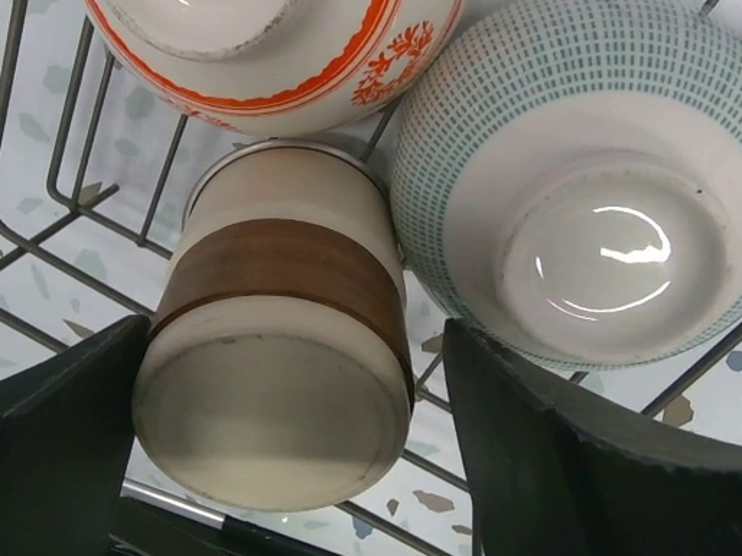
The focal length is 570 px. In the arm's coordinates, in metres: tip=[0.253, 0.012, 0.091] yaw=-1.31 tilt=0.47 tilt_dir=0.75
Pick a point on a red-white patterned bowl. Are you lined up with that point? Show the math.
Red-white patterned bowl: at (277, 0)
Spot straight below the gripper: (297, 327)
Error right in the picture ≈ -0.001 m
Error up in the picture ≈ 0.080 m
Picture right, in the arm's axes = (cos(yaw), sin(yaw)) = (cos(-1.31), sin(-1.31)) = (0.258, -0.966)
Picture up, in the arm's axes = (-sin(yaw), cos(yaw)) = (0.966, 0.258)
Move = error right * picture right + error up * picture up = -0.001 * (0.258, -0.966) + 0.080 * (0.966, 0.258) = (0.077, 0.022) m
Goal = tip + move = (0.253, 0.012) + (0.077, 0.022) = (0.330, 0.034) m
Length of the move = sqrt(0.077^2 + 0.022^2) = 0.080 m
Lined up (within 0.02 m)? 0.080 >= 0.02, so no
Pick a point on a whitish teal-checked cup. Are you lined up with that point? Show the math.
Whitish teal-checked cup: at (594, 215)
Spot straight below the gripper: (297, 327)
Error right in the picture ≈ 0.065 m
Error up in the picture ≈ 0.039 m
Picture right, in the arm's axes = (cos(yaw), sin(yaw)) = (cos(-1.31), sin(-1.31)) = (0.258, -0.966)
Picture up, in the arm's axes = (-sin(yaw), cos(yaw)) = (0.966, 0.258)
Move = error right * picture right + error up * picture up = 0.065 * (0.258, -0.966) + 0.039 * (0.966, 0.258) = (0.054, -0.053) m
Goal = tip + move = (0.253, 0.012) + (0.054, -0.053) = (0.307, -0.041) m
Length of the move = sqrt(0.054^2 + (-0.053)^2) = 0.076 m
Lined up (within 0.02 m)? 0.076 >= 0.02, so no
